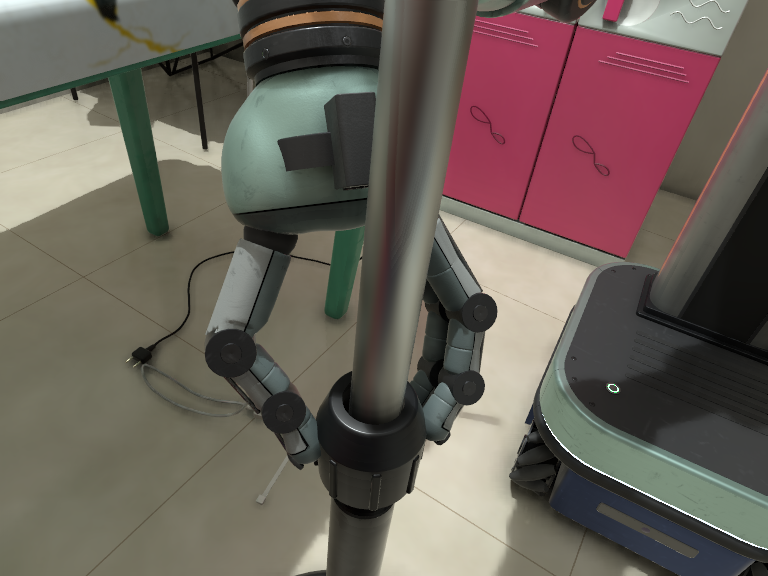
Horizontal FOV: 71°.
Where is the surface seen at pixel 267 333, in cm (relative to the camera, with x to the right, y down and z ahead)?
(-25.0, 9.8, 115.3)

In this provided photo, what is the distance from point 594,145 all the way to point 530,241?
32.3 centimetres

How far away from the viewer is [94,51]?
1.188 ft

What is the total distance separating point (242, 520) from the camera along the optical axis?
838mm

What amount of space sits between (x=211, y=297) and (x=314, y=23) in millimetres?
1103

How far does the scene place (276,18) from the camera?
19.3 centimetres

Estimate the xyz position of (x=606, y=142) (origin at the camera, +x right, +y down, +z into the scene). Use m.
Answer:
(0.529, -0.346, 1.278)

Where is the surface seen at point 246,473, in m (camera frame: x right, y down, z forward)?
(-0.230, 0.310, 0.899)

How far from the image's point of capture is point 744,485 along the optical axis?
2.238 feet

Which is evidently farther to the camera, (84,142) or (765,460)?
(84,142)

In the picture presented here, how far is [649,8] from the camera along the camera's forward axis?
110.7 cm

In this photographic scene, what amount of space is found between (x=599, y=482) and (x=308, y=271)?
2.661 feet

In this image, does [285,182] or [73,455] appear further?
[73,455]

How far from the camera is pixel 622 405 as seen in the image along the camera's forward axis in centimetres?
76.5

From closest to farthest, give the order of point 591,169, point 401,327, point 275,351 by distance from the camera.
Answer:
point 401,327 < point 275,351 < point 591,169

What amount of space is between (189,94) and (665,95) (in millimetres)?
1702

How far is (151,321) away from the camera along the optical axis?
3.764 feet

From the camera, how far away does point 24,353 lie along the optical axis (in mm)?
1048

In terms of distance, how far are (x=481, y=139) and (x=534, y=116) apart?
15.3cm

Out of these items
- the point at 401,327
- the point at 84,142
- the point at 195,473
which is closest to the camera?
the point at 401,327

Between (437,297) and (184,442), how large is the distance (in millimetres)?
818

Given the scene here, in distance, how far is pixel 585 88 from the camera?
48.74 inches
